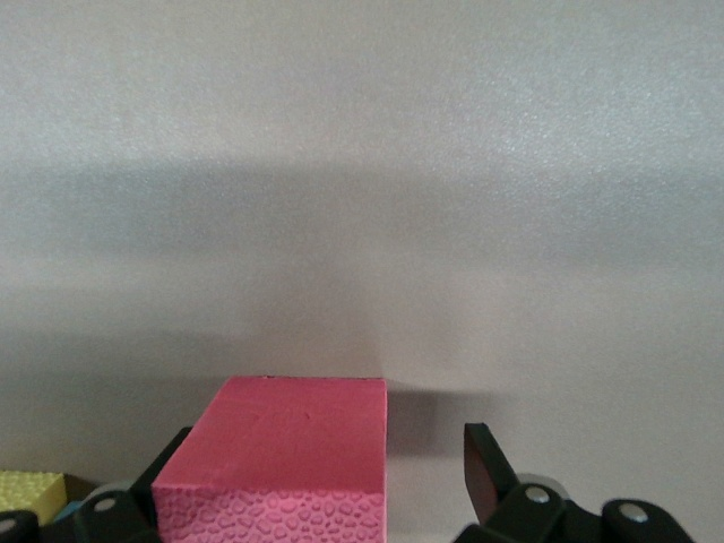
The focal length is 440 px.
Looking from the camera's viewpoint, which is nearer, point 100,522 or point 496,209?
point 100,522

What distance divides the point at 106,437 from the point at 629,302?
20.3cm

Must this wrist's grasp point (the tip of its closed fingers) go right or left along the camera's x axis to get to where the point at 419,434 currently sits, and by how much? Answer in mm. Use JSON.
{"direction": "right", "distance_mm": 31}

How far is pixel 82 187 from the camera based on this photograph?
0.150 metres

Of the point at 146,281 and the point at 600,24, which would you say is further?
the point at 146,281

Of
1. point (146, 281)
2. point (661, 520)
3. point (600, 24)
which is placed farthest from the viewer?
point (146, 281)

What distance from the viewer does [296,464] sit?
0.377 ft

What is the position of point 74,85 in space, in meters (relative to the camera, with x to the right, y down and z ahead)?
(-0.096, -0.062, 0.143)

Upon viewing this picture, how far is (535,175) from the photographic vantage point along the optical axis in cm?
14.2

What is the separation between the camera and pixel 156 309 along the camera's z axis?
159 millimetres

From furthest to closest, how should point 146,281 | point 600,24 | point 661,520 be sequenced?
point 146,281, point 600,24, point 661,520

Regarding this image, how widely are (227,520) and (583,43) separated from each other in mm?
168

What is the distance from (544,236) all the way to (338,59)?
88mm

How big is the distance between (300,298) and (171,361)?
5.6cm

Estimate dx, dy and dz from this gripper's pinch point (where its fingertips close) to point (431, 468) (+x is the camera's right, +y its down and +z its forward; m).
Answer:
(0.037, 0.016, 0.004)

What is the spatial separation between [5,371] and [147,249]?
79mm

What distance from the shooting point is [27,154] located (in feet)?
0.488

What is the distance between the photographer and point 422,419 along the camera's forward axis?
16.4 centimetres

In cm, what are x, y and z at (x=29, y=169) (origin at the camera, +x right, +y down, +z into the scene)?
(-11.6, -3.6, 15.0)

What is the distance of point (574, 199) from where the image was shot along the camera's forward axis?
143 millimetres

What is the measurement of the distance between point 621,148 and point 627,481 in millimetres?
123

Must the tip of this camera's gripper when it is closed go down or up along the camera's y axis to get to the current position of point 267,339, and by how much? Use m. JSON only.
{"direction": "up", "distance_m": 0.035}

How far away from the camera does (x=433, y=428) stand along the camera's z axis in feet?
0.539

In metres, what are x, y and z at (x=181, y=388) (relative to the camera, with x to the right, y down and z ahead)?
(-0.070, 0.044, 0.166)

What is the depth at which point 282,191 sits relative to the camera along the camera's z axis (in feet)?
0.483

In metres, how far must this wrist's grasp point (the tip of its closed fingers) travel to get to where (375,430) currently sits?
0.039
